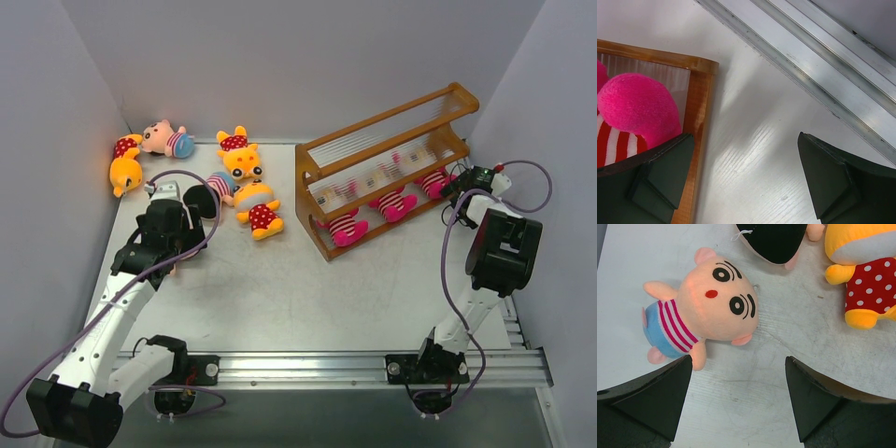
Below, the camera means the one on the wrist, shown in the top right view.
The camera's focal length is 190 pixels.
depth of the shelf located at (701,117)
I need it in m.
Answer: 0.160m
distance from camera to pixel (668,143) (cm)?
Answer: 11.7cm
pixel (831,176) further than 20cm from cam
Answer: no
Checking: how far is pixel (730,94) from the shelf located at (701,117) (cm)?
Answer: 3.6cm
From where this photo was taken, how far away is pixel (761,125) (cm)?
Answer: 17.1cm
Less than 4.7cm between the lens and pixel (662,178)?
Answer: no
